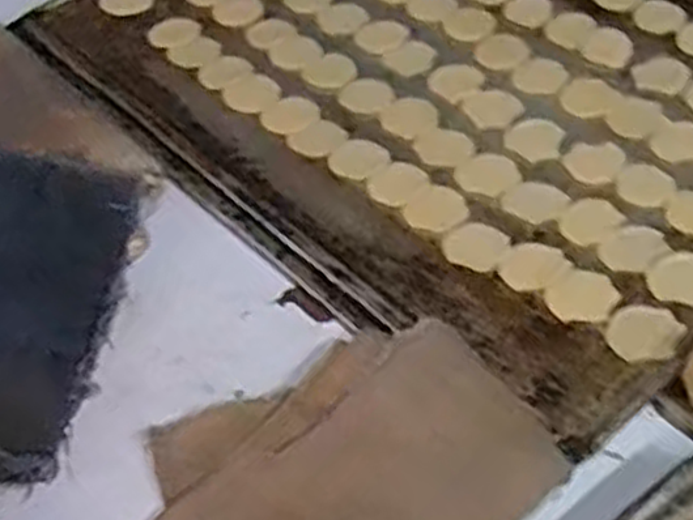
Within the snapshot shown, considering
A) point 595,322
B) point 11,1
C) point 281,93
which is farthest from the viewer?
point 11,1

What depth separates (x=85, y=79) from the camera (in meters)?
0.576

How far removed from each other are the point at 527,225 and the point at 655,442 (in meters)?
0.134

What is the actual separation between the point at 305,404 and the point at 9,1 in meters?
0.445

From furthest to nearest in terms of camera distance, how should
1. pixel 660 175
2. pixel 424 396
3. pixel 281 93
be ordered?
pixel 281 93
pixel 660 175
pixel 424 396

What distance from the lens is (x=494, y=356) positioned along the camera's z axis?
1.479 feet

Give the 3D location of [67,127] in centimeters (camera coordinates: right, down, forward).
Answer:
(-15.5, -7.3, 53.7)

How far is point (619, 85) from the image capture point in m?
0.578

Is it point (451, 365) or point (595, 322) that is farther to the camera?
point (595, 322)

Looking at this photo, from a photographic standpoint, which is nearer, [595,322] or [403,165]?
[595,322]

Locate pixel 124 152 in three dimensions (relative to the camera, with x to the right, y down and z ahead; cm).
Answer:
(-12.1, -5.9, 52.8)

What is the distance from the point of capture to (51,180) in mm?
509

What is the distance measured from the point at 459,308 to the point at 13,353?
0.213 m

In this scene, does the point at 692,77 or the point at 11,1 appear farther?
the point at 11,1

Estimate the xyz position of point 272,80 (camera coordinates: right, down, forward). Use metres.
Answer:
(-0.045, -0.108, 0.588)

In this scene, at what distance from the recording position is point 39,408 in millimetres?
437

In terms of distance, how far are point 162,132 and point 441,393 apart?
240 mm

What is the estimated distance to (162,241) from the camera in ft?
1.665

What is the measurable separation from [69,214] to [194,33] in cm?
17.7

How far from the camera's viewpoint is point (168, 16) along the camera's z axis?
63.4 centimetres

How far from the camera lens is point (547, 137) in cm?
55.2

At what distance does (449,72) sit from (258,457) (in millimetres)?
288

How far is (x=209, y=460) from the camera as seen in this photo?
0.408 meters
